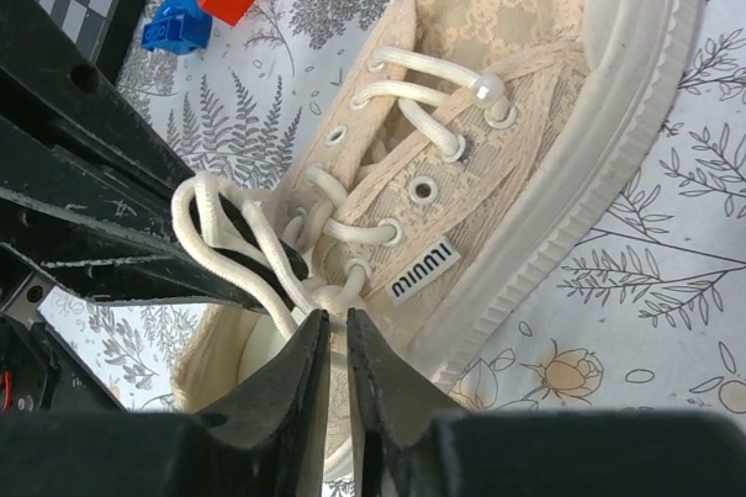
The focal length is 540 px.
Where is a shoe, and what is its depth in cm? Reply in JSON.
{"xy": [434, 202], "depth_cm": 15.9}
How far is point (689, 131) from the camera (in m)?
0.170
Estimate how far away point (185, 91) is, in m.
0.353
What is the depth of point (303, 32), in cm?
28.8
